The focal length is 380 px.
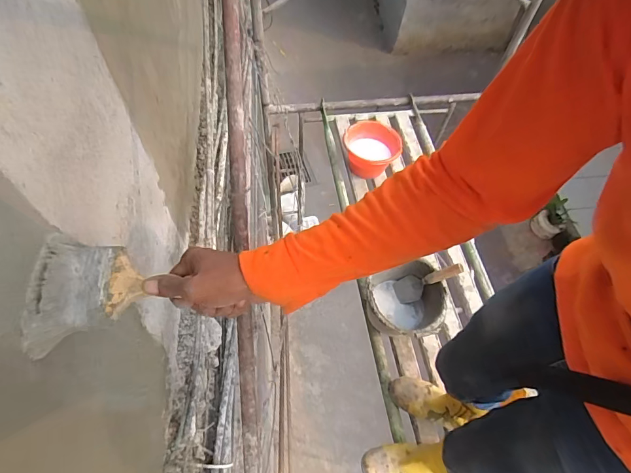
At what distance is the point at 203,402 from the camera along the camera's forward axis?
0.915 meters

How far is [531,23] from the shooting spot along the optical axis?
72.90 inches

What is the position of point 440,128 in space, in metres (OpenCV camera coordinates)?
(0.785, -0.682, 2.418)

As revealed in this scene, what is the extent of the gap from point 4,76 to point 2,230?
15.7cm

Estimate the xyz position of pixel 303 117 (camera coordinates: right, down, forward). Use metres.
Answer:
(-0.066, -0.663, 2.143)

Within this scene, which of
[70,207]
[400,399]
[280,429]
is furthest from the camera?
[280,429]

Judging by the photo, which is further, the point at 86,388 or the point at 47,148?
the point at 86,388

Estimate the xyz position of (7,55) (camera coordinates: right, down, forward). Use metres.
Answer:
(-0.317, -0.187, 0.396)

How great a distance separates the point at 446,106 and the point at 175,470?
226.0 centimetres

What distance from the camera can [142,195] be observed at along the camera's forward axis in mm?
768

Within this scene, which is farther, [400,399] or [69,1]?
[400,399]

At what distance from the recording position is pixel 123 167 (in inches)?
26.92

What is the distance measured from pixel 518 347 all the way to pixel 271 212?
2454 millimetres

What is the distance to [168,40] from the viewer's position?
1.057 m

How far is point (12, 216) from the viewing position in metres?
0.387

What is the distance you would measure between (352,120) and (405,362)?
1263mm

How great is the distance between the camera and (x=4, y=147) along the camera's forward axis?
1.250ft

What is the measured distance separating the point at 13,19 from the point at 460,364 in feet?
3.021

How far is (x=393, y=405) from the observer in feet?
4.213

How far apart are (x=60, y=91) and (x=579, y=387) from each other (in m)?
0.717

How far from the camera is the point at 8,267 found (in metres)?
0.378

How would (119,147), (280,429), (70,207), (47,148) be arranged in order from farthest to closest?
(280,429), (119,147), (70,207), (47,148)

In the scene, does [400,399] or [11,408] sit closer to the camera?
[11,408]
